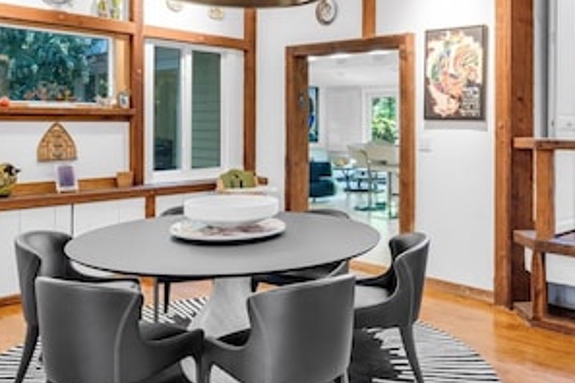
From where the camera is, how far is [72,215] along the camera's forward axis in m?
5.04

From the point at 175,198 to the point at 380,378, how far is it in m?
2.93

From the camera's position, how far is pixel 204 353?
104 inches

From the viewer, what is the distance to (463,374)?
10.9 feet

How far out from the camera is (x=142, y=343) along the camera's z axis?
96.3 inches

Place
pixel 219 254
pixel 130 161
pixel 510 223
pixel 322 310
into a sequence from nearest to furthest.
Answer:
pixel 322 310 < pixel 219 254 < pixel 510 223 < pixel 130 161

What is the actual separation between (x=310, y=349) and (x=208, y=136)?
411 centimetres

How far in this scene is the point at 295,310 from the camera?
230 centimetres

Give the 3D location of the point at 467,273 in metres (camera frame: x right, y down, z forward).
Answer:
(1.41, 0.63, 4.84)

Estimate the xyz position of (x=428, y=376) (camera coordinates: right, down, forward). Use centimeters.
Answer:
(74, 95, 329)

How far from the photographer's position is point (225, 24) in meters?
5.99

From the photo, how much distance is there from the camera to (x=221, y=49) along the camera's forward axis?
6076 millimetres

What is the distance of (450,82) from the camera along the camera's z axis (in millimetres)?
4755

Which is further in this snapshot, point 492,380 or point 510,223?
point 510,223

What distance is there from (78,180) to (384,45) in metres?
2.76

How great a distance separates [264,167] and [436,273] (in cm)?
210

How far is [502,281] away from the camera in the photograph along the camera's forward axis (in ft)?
14.8

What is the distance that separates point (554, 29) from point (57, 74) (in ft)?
13.0

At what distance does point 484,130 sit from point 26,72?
356cm

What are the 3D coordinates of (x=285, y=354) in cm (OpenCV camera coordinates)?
(0, 58, 234)

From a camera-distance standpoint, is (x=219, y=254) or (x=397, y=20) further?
(x=397, y=20)

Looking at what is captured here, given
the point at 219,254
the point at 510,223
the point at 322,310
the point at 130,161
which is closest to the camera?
the point at 322,310

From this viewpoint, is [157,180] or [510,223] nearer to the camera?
[510,223]
